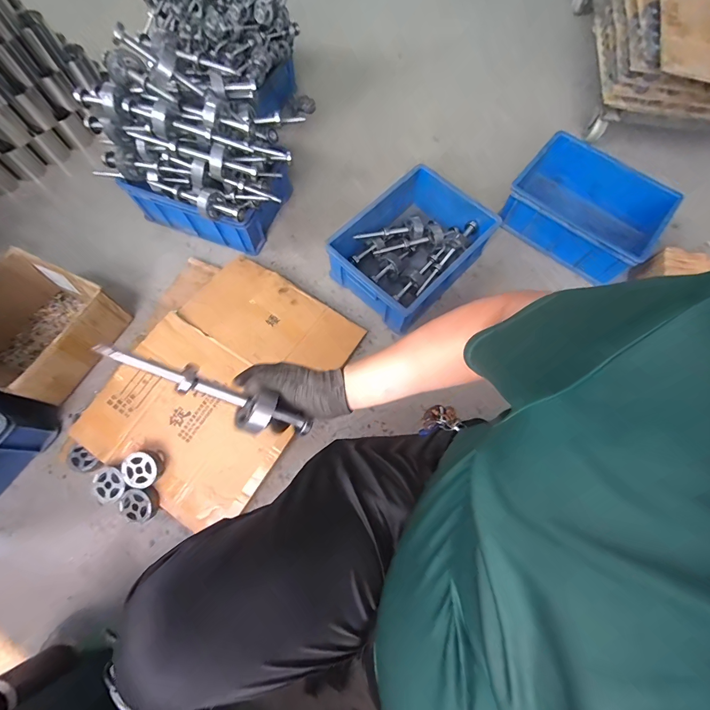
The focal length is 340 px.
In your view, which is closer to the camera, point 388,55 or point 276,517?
point 276,517

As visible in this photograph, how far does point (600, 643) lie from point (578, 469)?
7.7cm

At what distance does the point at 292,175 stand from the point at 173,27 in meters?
0.520

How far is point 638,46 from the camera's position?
0.985 metres

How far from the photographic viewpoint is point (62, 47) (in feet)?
3.483

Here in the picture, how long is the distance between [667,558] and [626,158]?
1783mm

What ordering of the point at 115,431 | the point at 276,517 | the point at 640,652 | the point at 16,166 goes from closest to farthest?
the point at 640,652 < the point at 276,517 < the point at 115,431 < the point at 16,166

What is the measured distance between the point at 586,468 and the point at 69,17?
228.8 centimetres

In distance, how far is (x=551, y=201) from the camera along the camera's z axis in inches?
39.36

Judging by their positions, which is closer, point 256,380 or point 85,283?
point 256,380

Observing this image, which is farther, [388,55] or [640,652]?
[388,55]

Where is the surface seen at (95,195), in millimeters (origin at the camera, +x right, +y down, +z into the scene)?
(-992, -610, 1307)

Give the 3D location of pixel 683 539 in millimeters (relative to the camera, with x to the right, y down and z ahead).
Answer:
(134, 75, 139)

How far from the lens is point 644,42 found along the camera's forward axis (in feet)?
3.155

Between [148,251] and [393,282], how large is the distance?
79.6 centimetres

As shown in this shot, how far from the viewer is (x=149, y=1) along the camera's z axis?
3.400 ft

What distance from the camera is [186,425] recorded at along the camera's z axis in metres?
0.806

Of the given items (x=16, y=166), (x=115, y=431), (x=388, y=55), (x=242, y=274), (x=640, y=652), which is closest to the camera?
(x=640, y=652)

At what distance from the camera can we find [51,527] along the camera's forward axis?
0.753 meters

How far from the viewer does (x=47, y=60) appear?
103.4 cm

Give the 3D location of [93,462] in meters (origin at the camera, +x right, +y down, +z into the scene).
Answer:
(-0.626, 0.256, 0.816)

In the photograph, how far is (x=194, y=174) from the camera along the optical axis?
32.60 inches

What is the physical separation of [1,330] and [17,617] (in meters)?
0.693
